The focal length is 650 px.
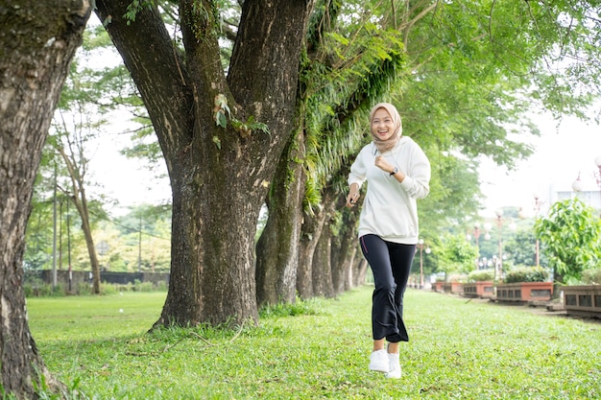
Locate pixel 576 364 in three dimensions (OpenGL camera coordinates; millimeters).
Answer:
(2372, -1411, -5578)

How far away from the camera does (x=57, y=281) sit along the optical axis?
39.3 m

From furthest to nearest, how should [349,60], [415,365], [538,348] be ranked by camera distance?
1. [349,60]
2. [538,348]
3. [415,365]

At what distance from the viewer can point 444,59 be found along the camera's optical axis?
1138 centimetres

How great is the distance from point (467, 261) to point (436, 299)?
27.4 meters

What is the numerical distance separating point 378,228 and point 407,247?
0.91 ft

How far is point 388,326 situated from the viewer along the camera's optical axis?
15.7ft

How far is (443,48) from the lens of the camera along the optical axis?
1034 cm

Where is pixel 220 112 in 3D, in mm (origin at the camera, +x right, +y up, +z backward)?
(-913, 995, -7395)

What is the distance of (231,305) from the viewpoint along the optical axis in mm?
7801

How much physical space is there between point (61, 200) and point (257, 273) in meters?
25.7

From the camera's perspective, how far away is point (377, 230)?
4949mm

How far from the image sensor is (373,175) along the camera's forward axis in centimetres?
516

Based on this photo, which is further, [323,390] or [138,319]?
[138,319]

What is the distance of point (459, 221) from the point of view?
3566 cm

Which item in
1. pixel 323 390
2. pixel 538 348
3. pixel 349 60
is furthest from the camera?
pixel 349 60

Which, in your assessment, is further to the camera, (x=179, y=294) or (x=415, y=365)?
(x=179, y=294)

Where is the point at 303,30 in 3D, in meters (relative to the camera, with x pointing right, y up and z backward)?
(0.04, 2.02, -7.71)

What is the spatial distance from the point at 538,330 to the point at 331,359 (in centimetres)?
462

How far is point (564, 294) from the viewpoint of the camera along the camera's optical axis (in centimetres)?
1341

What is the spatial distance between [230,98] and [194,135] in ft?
2.18

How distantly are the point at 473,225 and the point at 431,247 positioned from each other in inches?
1142
